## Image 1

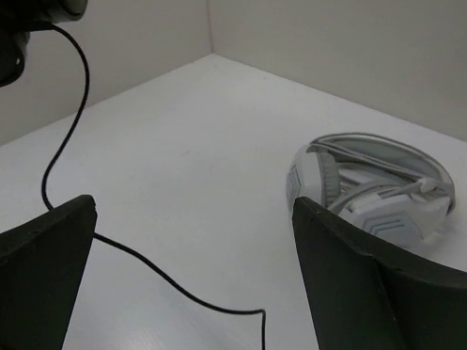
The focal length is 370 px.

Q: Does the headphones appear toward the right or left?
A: right
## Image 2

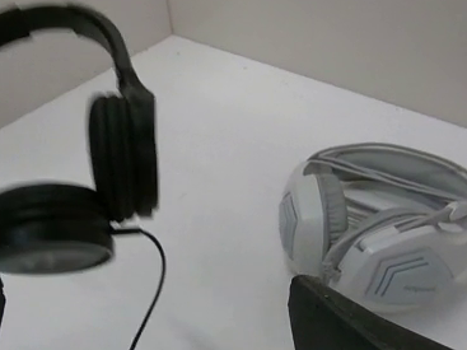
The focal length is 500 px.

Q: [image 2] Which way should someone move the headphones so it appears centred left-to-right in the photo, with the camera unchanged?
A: right
